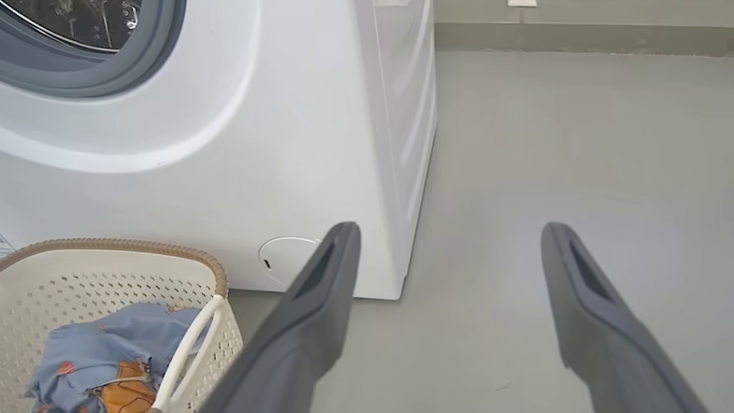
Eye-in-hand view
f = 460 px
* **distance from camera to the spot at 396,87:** 445 mm
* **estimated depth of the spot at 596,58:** 915 mm
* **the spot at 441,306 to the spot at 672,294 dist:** 268 mm
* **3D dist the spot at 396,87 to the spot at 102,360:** 349 mm
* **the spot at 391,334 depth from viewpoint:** 536 mm
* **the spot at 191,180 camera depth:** 469 mm
